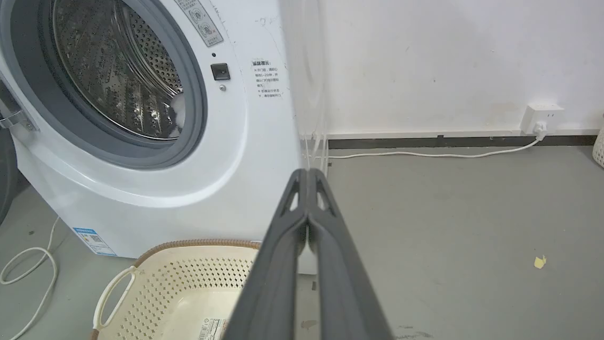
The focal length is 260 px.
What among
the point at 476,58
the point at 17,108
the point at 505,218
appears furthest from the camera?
the point at 476,58

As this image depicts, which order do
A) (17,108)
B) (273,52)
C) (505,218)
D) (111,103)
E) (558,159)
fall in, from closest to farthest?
(273,52) → (17,108) → (111,103) → (505,218) → (558,159)

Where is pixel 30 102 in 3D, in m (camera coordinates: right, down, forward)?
(-0.468, -0.116, 0.420)

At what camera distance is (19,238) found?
0.81 metres

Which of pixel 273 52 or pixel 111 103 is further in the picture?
pixel 111 103

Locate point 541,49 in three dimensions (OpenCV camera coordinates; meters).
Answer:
(0.684, -0.343, 0.702)

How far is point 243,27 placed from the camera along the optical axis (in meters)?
0.28

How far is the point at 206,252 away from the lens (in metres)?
0.54

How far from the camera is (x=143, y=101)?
0.63m

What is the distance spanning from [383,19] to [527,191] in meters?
0.64

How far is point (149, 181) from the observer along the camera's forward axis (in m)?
0.50

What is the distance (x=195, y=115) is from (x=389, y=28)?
0.62 meters

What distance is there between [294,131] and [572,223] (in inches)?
30.49

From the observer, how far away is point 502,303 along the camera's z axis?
520 millimetres

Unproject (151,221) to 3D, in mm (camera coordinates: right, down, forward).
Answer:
(-319, 109, 546)

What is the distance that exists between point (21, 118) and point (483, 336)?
3.059ft

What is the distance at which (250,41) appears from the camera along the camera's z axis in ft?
0.96

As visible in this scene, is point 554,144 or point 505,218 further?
point 554,144

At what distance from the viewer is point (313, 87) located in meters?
0.53

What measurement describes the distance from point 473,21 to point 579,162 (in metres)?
0.57

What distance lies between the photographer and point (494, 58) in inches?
28.84

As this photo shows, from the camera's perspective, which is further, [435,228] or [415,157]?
[415,157]

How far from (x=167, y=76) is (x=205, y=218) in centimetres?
38.4
